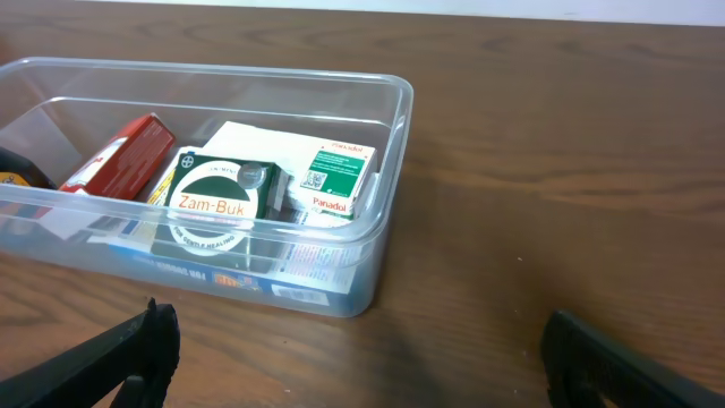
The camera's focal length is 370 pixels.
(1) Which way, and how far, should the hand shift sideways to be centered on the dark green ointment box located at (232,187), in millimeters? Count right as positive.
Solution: -73
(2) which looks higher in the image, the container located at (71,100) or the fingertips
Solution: the container located at (71,100)
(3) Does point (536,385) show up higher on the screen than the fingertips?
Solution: no
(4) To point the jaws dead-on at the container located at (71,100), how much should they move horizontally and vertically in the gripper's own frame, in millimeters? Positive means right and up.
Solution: -241, 23
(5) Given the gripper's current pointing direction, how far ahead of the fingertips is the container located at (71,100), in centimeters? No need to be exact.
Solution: 24
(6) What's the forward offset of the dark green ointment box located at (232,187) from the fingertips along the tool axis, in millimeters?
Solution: 123
